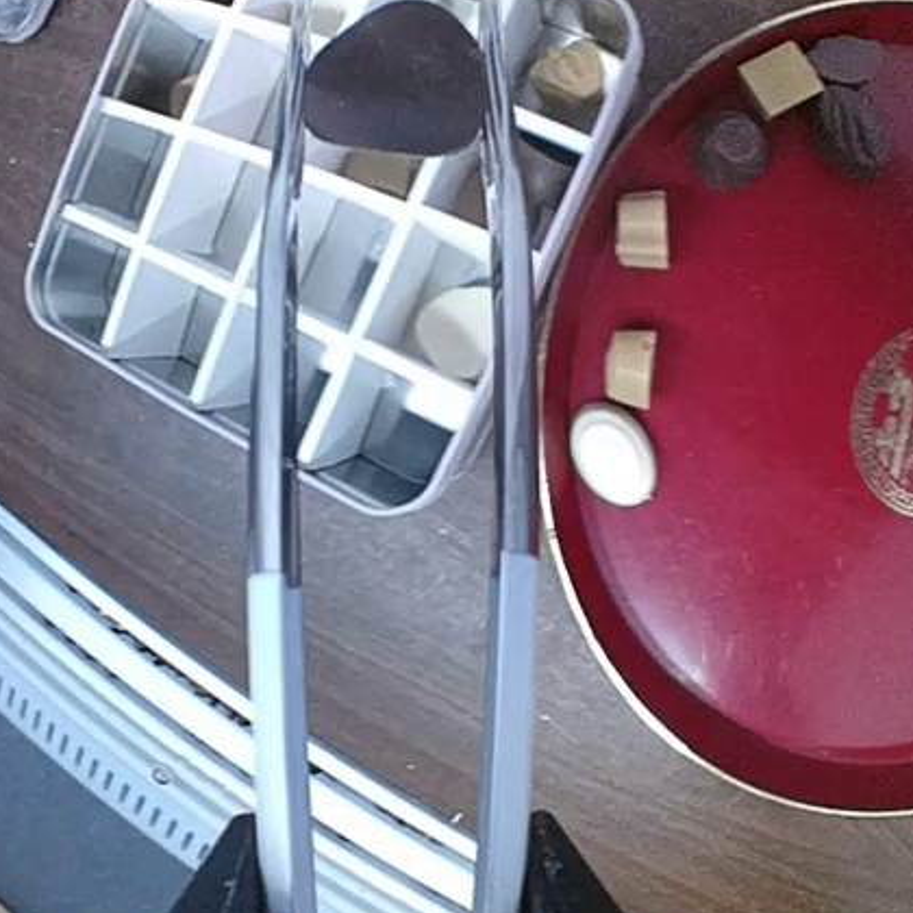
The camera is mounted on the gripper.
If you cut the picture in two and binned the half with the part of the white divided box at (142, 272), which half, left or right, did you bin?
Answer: Left.
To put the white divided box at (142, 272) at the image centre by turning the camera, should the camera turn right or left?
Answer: Left.
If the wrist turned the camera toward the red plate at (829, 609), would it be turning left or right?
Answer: Right.
